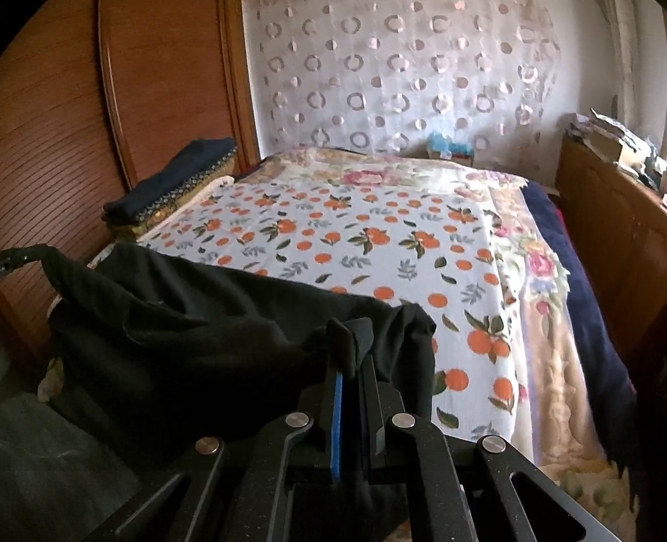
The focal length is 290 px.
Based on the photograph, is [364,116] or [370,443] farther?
[364,116]

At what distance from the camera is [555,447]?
0.298m

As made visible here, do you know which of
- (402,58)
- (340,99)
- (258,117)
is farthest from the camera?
(258,117)

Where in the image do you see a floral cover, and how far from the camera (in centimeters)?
(399, 175), 119.4 centimeters

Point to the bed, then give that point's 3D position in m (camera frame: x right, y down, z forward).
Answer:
[560,383], at (0.403, 0.196, 0.386)

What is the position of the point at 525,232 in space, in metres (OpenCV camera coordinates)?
(0.615, -0.136, 0.811)

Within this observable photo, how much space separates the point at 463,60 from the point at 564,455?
196.6cm

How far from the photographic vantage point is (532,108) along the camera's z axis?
4.413 ft

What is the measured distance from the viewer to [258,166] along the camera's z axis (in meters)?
1.381

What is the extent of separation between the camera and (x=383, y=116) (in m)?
1.792

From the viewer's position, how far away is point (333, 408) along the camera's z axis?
0.252 feet

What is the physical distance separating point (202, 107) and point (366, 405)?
132.4cm

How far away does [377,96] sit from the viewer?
1.712 metres

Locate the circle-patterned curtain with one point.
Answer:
[399,61]

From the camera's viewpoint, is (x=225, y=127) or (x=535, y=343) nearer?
(x=535, y=343)

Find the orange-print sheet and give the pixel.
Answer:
(351, 235)

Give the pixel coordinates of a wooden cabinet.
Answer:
(635, 251)

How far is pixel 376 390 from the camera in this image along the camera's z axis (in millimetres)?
84

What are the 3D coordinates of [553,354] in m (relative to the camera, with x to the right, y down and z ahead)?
(0.428, 0.157, 0.446)

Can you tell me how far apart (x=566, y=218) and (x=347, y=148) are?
1564mm

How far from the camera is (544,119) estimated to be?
4.437 feet

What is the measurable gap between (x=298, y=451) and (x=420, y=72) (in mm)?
2029
